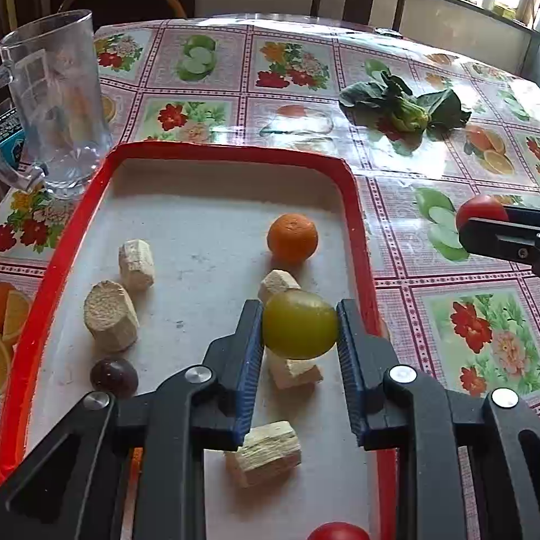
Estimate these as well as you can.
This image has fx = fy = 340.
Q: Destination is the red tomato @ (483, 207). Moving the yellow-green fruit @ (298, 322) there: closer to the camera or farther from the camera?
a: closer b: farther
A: b
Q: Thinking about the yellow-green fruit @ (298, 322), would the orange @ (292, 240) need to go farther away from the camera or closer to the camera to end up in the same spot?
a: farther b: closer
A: b
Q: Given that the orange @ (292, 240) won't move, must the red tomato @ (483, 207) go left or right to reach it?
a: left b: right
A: a
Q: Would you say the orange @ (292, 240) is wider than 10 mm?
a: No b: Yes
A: b
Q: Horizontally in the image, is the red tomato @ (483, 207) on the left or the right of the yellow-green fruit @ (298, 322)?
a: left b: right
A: b
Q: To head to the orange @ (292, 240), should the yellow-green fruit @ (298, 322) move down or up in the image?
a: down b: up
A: b
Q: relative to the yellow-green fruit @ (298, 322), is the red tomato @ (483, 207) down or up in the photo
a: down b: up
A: b
